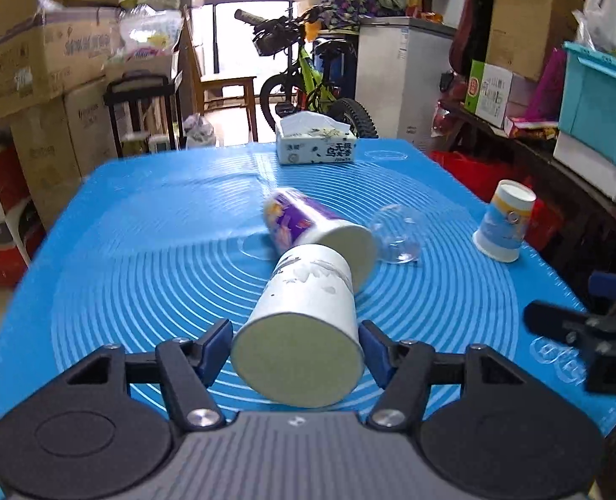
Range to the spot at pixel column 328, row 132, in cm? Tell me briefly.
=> 51.9 centimeters or so.
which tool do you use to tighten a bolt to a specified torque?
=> a torque wrench
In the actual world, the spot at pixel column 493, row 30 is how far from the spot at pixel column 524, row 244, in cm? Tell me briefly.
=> Best guess: 101.9 centimeters.
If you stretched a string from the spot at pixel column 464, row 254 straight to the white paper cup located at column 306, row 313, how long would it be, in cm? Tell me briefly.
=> Just about 30.6 centimeters.
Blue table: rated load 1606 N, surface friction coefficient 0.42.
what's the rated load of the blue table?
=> 1606 N
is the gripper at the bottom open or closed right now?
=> closed around a white cup
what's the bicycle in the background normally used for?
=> It's used for riding from place to place by pedaling.
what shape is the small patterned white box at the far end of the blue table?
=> It's a rectangular box.
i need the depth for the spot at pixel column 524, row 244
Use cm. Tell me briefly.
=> 37.9 centimeters or so.
